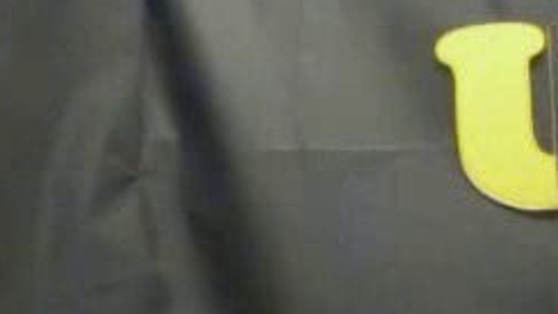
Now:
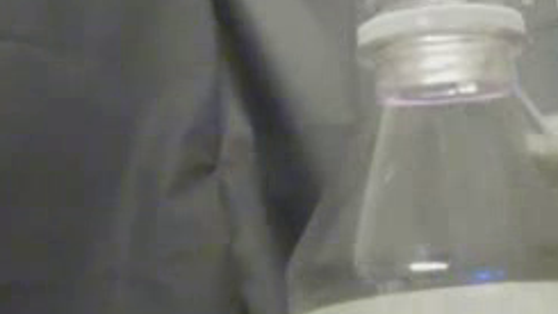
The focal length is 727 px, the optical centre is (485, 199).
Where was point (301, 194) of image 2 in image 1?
[229, 219]
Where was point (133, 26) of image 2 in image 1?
[55, 10]
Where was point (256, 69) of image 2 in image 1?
[185, 69]
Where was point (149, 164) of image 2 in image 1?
[64, 178]
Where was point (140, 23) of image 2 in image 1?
[62, 7]
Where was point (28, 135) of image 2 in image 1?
out of view
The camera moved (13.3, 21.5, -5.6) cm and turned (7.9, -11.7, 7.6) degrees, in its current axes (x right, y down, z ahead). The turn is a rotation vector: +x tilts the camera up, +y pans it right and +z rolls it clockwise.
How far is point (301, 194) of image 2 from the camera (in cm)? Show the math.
Same point in image 1: (229, 219)
Lens distortion: too large to triangulate
Estimated depth: about 108.2 cm
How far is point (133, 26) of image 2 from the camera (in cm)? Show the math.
Same point in image 1: (55, 10)
Lens distortion: too large to triangulate
Estimated depth: about 104.5 cm
